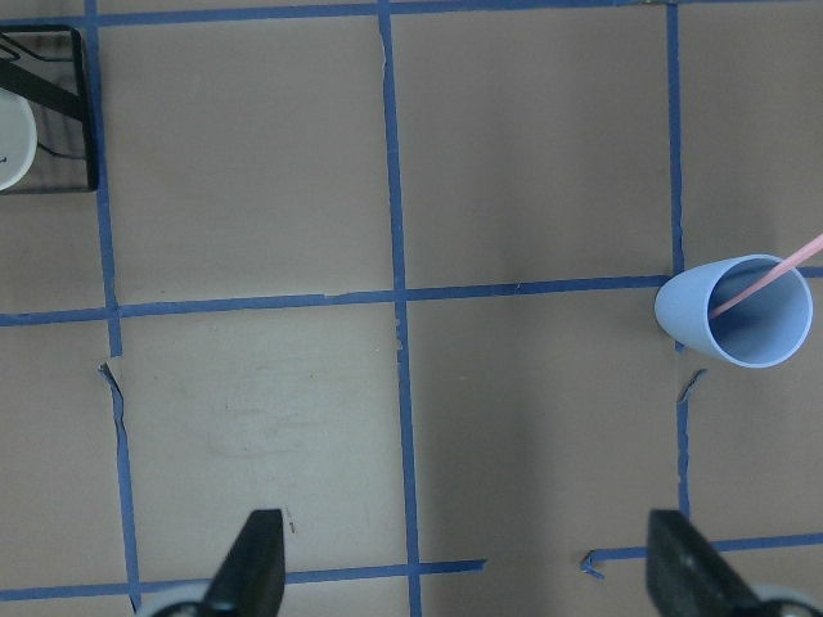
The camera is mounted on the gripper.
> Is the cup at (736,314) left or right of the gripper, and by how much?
right by 24.8 cm
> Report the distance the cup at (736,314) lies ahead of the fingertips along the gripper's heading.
approximately 33.5 cm
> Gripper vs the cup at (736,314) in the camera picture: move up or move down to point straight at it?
up
